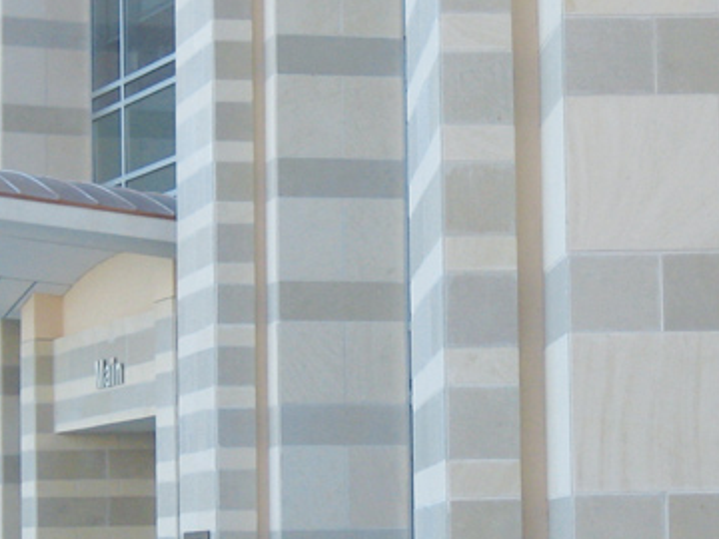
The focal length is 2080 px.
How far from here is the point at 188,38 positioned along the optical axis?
1715 centimetres

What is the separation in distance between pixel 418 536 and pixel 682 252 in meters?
2.40

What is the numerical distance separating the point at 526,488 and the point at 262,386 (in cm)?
733

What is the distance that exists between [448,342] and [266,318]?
7313 millimetres

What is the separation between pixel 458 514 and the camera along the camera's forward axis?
890 centimetres

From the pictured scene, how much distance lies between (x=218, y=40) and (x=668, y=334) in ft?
28.2

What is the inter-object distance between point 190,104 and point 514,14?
8.05 m

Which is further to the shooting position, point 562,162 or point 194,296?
point 194,296

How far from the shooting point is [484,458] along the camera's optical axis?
29.3ft

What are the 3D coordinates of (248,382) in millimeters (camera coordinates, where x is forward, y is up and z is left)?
(16147, -880, 864)

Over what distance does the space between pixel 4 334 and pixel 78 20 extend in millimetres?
3468

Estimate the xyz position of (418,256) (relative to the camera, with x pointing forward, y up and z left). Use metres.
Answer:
(10.23, 0.06, -0.29)

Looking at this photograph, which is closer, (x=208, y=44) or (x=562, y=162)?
(x=562, y=162)

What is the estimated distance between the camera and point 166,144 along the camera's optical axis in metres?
20.5

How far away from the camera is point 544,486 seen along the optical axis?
354 inches

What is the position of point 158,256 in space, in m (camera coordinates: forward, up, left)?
(18.22, 0.11, 1.76)

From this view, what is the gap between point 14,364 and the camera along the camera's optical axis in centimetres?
2224

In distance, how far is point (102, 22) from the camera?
22096mm

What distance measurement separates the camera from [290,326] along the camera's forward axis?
1588 centimetres

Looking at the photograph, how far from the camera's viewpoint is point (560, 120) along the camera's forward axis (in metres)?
8.69
